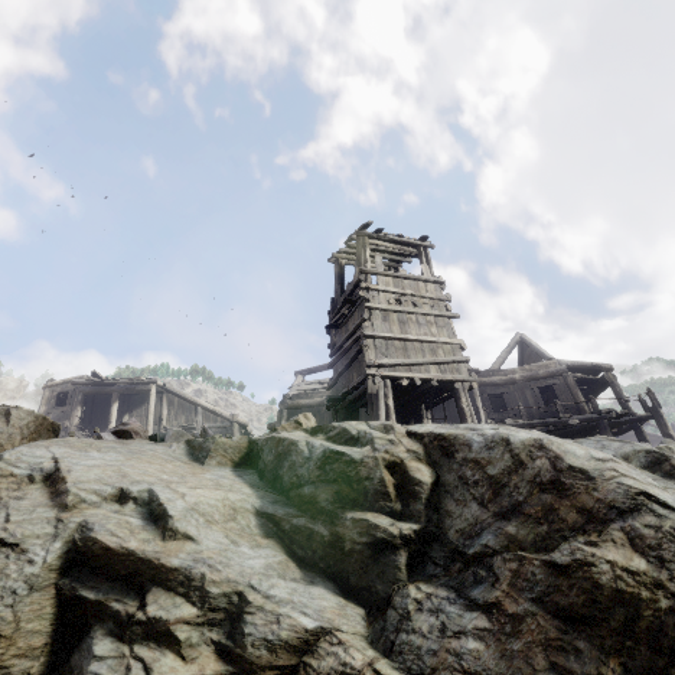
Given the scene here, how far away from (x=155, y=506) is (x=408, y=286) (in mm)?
12657

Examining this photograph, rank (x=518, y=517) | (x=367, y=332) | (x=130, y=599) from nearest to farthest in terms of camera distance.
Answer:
(x=130, y=599)
(x=518, y=517)
(x=367, y=332)

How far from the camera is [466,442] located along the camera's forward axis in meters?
5.28

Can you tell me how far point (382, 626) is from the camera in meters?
4.34

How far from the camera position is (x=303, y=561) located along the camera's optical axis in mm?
5034

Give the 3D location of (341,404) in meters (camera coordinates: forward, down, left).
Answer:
(16.35, 2.31, -0.14)

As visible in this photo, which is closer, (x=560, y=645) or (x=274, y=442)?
(x=560, y=645)

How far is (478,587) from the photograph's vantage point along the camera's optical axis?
4.27 metres

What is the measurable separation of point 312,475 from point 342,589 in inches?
45.8

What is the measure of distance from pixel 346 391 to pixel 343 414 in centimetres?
148

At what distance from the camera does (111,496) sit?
16.0 ft

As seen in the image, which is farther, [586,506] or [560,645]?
[586,506]

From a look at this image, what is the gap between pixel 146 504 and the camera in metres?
4.87

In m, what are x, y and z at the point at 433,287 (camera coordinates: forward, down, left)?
(16.53, -1.80, -3.47)

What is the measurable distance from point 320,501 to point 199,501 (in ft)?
4.29

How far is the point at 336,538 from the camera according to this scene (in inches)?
194

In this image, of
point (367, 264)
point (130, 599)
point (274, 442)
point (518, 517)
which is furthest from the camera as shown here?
point (367, 264)

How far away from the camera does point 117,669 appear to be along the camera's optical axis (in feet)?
12.3

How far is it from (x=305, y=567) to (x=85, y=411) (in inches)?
1215

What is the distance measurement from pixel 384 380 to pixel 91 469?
9.90 meters

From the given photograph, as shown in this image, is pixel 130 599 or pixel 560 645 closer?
pixel 560 645

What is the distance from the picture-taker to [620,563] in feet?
12.5

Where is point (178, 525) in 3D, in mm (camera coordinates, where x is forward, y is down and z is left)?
(4506, 1755, 1493)
